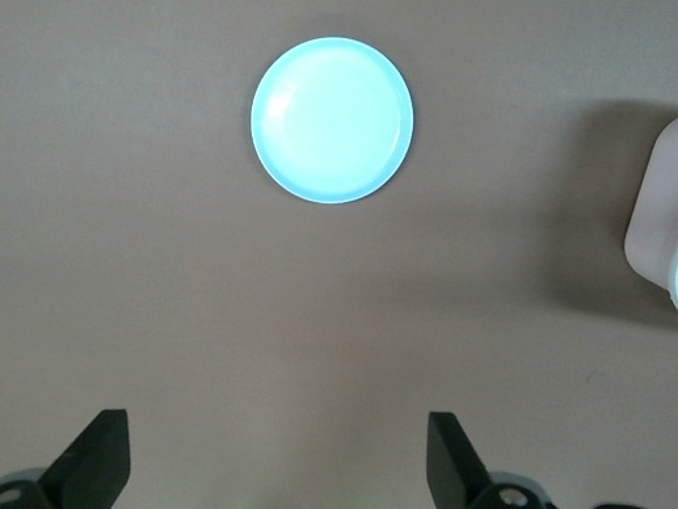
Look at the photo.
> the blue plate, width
Approximately 7.2 inches.
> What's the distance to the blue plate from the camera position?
About 23.0 inches.
